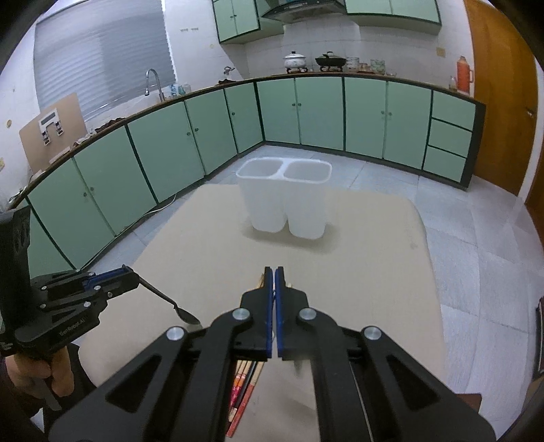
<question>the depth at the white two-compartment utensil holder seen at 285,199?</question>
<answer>It's about 339 mm away.</answer>
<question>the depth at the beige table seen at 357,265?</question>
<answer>It's about 315 mm away.</answer>
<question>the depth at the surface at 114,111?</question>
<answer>It's about 1264 mm away.</answer>
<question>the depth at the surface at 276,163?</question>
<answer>It's about 363 mm away.</answer>
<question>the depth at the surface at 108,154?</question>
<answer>It's about 1017 mm away.</answer>
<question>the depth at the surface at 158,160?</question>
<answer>It's about 1350 mm away.</answer>
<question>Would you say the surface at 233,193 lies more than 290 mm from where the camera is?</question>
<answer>Yes.</answer>
